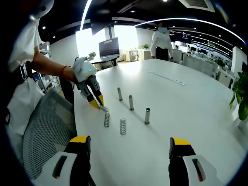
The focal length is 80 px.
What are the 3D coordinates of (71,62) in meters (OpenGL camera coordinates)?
(-2.615, 1.706, -2.922)

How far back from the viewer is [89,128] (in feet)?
0.792

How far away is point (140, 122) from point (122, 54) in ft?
15.617

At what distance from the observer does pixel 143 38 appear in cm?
417.6

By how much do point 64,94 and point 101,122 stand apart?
3.337 feet

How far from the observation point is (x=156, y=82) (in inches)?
18.29

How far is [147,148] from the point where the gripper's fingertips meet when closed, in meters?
0.092

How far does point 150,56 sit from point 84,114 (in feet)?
13.471

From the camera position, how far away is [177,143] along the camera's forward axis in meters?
0.074

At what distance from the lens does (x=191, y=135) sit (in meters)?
0.171

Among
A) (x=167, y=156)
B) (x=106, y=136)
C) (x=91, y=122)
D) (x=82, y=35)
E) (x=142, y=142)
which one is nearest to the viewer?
(x=167, y=156)

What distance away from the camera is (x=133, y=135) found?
21.2 cm

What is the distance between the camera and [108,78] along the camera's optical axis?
57.9 cm

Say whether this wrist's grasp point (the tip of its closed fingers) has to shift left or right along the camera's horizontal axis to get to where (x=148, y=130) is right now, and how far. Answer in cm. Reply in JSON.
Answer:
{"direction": "right", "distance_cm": 5.5}

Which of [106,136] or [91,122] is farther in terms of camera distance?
[91,122]

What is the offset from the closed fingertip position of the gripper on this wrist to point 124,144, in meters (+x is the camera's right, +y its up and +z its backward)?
(-0.012, -0.058, -0.065)

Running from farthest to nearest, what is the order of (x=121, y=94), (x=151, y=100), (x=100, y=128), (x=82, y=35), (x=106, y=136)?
1. (x=82, y=35)
2. (x=121, y=94)
3. (x=151, y=100)
4. (x=100, y=128)
5. (x=106, y=136)

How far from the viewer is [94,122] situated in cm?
26.2

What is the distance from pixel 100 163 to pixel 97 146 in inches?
2.04

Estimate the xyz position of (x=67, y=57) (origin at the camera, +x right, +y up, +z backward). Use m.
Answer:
(-2.782, 1.920, -2.687)

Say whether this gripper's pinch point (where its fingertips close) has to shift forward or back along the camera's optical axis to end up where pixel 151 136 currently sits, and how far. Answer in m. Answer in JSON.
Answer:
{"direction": "forward", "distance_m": 0.077}

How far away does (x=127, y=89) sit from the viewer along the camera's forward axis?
416 mm

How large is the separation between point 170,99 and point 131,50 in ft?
14.691

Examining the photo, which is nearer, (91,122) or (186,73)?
(91,122)

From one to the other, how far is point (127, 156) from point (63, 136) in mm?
215

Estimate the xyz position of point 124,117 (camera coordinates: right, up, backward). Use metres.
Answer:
(-0.012, -0.065, -0.269)
